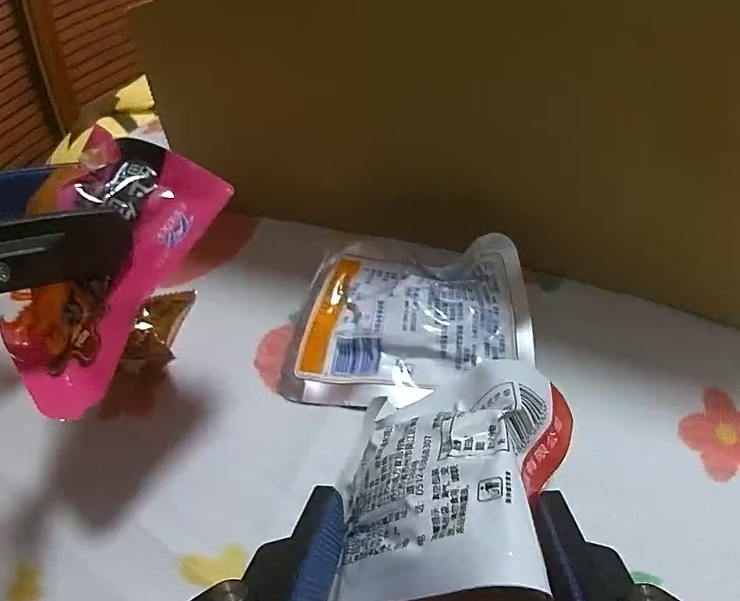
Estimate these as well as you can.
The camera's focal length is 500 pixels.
Work out whether the surface at (547, 209) or the surface at (191, 265) is the more distant one. Reply in plain English.

the surface at (191, 265)

Is it more than 200 mm from the camera to the surface at (471, 409)?

no

Which is closest to the camera between the surface at (62, 109) and the surface at (17, 249)? Reply in plain English.

Looks like the surface at (17, 249).

